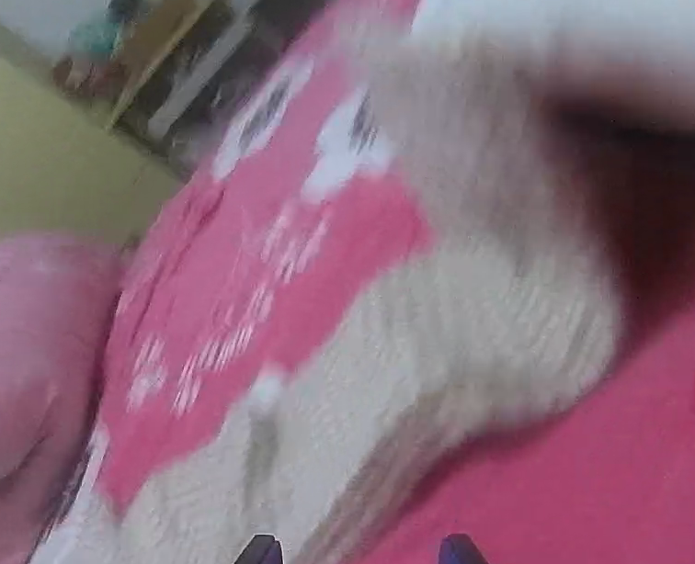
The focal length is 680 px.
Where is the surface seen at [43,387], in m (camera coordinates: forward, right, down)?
(0.757, -0.363, 0.116)

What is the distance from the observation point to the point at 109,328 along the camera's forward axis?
0.98 meters

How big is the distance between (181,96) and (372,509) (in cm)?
193.4

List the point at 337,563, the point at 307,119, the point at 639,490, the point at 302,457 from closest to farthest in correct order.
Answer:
1. the point at 639,490
2. the point at 337,563
3. the point at 302,457
4. the point at 307,119

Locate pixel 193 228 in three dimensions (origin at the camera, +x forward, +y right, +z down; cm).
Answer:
(93.2, -21.1, -7.7)

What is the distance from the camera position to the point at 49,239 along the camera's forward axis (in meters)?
1.17

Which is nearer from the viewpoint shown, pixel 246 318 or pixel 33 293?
pixel 246 318

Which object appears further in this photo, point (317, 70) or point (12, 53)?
point (12, 53)

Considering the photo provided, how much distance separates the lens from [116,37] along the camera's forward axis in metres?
2.04

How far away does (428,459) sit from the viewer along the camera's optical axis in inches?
11.39

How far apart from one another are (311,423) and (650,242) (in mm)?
204

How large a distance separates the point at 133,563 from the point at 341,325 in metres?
0.23

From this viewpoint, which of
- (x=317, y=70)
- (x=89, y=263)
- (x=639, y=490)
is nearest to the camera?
(x=639, y=490)

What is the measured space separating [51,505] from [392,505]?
2.060 ft

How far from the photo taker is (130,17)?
201.0 cm

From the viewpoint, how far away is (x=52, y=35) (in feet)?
6.97

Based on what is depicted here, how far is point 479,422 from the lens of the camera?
27.8 cm

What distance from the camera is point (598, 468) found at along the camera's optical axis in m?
0.23

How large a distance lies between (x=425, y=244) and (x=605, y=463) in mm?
209

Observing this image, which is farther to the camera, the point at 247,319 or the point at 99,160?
the point at 99,160

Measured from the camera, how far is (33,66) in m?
1.97

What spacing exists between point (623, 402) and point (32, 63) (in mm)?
2212

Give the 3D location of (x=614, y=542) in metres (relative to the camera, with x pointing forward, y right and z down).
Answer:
(0.203, 0.089, 0.084)
